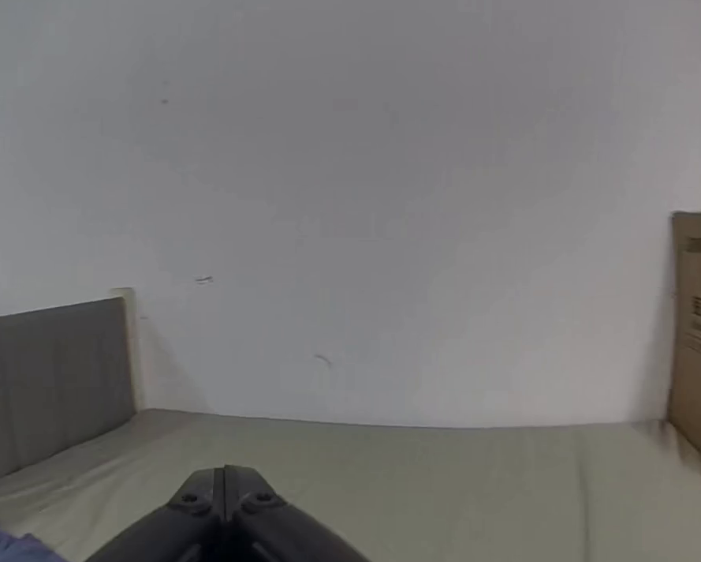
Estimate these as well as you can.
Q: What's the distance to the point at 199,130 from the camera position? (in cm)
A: about 118.4 cm
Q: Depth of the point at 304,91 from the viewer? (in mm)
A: about 1126 mm
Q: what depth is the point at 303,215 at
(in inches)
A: about 45.4 in
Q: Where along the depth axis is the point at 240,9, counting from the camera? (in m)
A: about 1.134 m
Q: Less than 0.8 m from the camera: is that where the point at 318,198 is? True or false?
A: false
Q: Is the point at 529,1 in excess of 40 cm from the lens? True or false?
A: true
